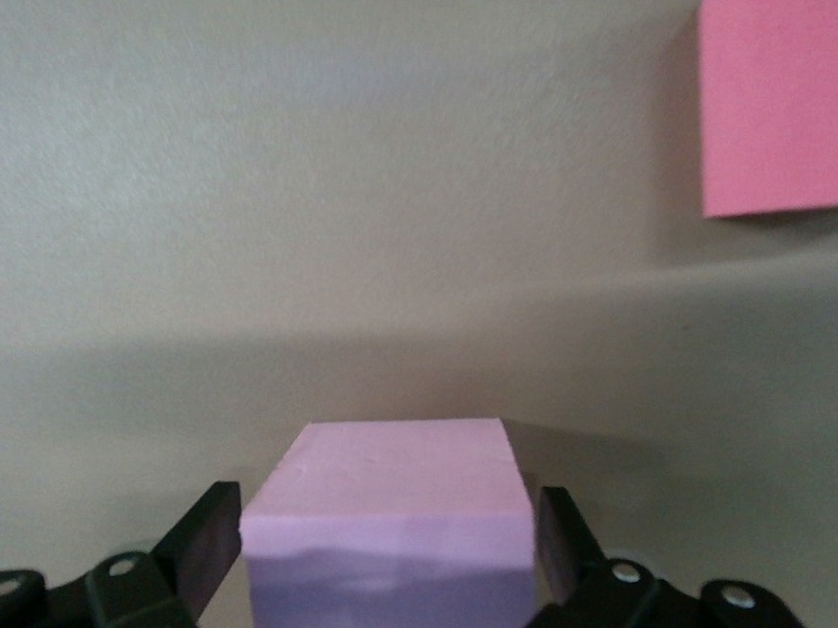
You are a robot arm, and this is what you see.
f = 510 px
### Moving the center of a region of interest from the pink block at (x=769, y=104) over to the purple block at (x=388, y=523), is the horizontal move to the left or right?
left

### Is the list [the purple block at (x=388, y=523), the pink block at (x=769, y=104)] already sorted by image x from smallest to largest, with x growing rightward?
yes

